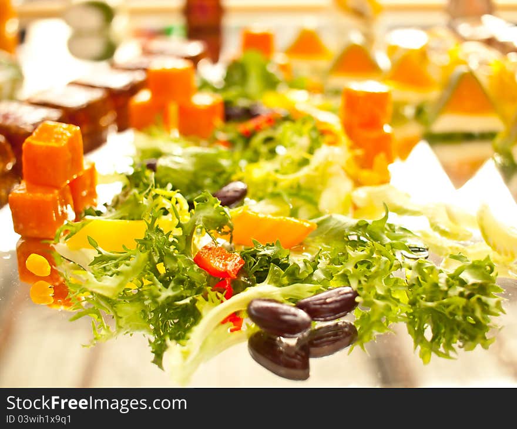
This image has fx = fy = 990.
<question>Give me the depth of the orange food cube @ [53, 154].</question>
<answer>35.0 centimeters</answer>
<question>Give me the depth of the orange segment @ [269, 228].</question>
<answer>34.1 centimeters</answer>
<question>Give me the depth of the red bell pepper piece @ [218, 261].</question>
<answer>31.9 centimeters</answer>
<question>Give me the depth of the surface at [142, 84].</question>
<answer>50.6 centimeters</answer>
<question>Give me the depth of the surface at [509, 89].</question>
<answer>46.0 centimeters</answer>
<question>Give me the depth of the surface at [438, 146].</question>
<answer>46.0 centimeters</answer>
